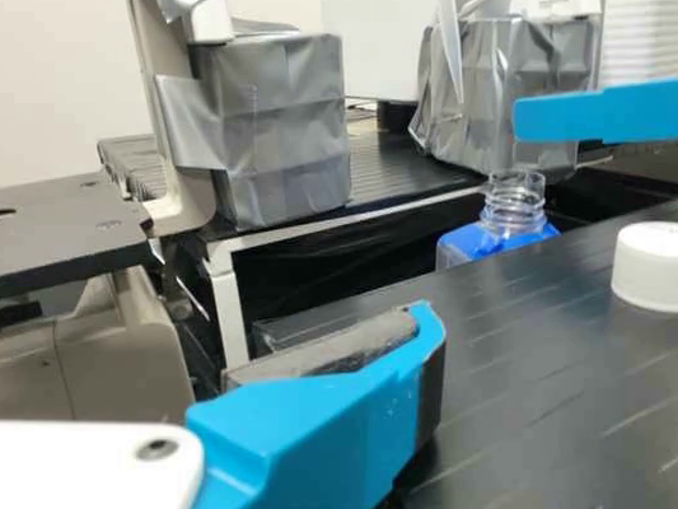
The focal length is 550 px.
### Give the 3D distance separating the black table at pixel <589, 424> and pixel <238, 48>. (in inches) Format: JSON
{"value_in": 10.4}

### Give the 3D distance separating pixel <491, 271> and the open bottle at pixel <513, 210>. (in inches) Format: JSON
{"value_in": 2.5}

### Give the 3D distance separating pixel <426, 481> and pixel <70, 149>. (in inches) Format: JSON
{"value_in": 36.6}

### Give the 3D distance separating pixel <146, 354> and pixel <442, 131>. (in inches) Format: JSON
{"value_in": 11.7}

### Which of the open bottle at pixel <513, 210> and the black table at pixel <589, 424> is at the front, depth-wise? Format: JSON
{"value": "black table"}

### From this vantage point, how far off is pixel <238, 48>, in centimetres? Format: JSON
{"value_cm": 32.0}

